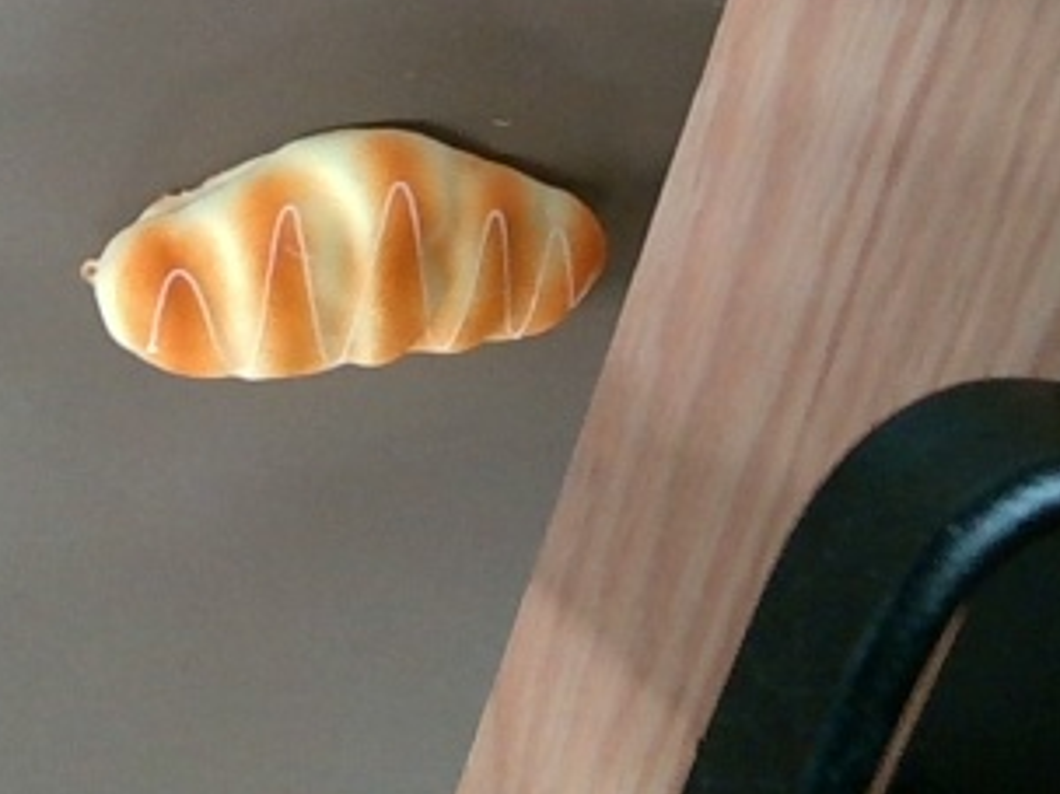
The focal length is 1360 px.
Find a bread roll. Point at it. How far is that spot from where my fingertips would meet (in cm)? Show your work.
Where the fingertips would meet: at (277, 692), depth ≈ 16.3 cm
Bread roll: at (362, 246), depth ≈ 33.1 cm
Forward = object depth − fingertip depth = 33.1 − 16.3 = 16.8 cm
Right of the fingertips ≈ 0.8 cm
Down from the fingertips ≈ -5.5 cm
Straight-line distance = √(forward² + right² + down²) = √(16.8² + 0.8² + (-5.5)²) = 17.7 cm
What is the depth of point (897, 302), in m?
0.146
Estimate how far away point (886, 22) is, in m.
0.153
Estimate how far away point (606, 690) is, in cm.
18.4
